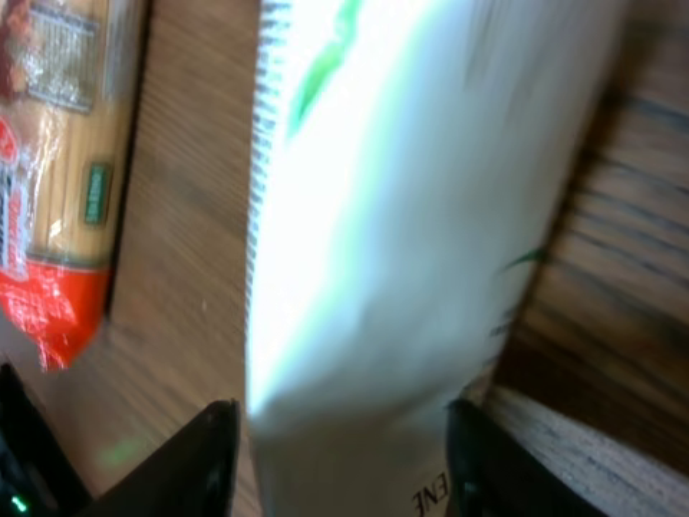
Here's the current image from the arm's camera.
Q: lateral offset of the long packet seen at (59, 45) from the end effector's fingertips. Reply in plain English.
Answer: Lining my fingers up with the long packet seen at (59, 45) takes a sideways move of 9.5 centimetres left.
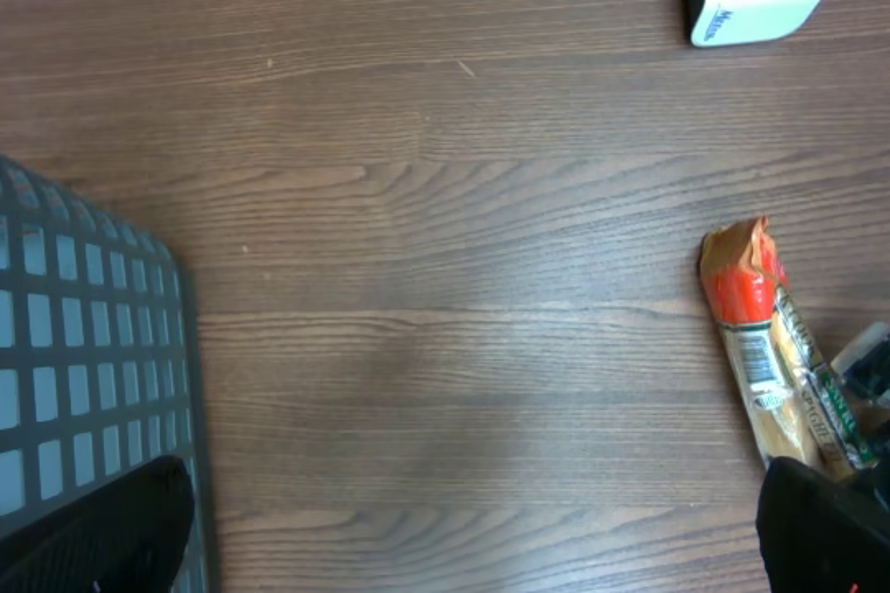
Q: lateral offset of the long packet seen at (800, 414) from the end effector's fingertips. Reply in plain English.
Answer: Lining my fingers up with the long packet seen at (800, 414) takes a sideways move of 24.2 centimetres right.
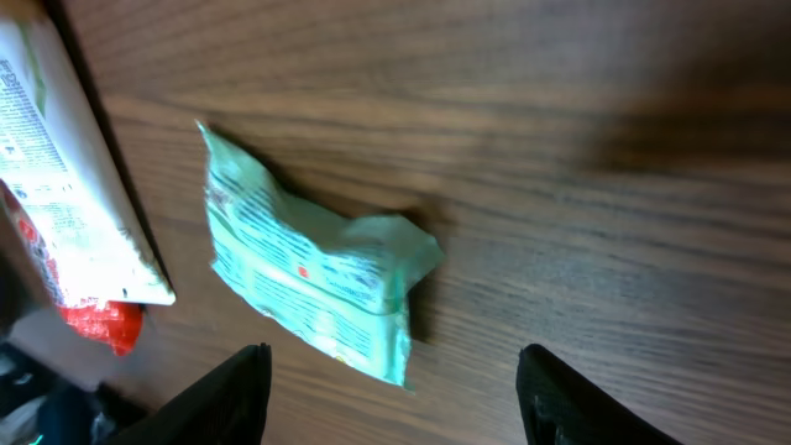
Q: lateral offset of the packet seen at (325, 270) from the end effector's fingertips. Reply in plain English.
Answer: Lining my fingers up with the packet seen at (325, 270) takes a sideways move of 2.4 centimetres left.
